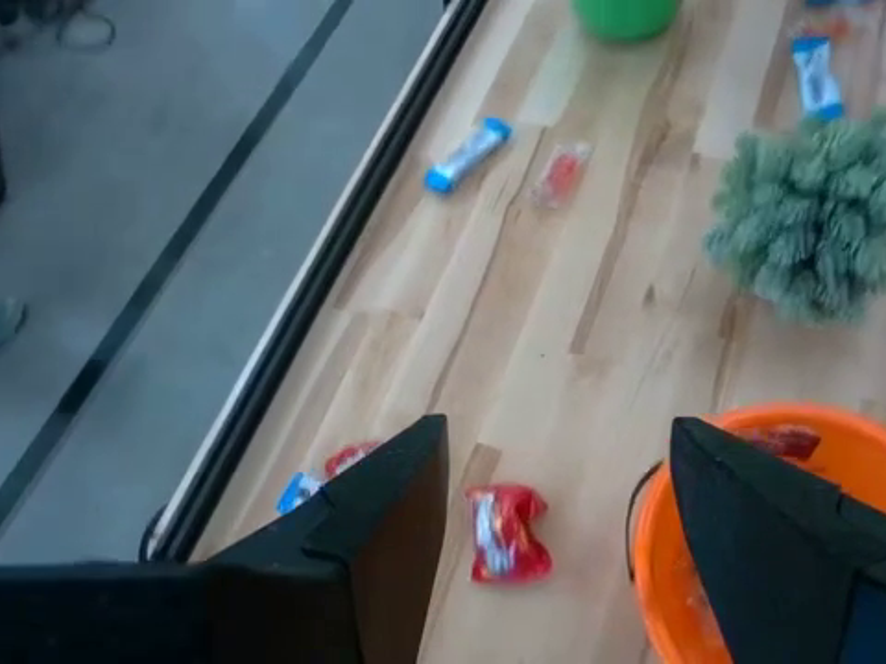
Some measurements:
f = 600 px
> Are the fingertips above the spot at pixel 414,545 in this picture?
Yes.
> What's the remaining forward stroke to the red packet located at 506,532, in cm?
Around 24.8 centimetres forward.
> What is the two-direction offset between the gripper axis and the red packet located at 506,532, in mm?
Go 12 millimetres left and 213 millimetres down.
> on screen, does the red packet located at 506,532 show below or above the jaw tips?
The red packet located at 506,532 appears below the jaw tips in the image.
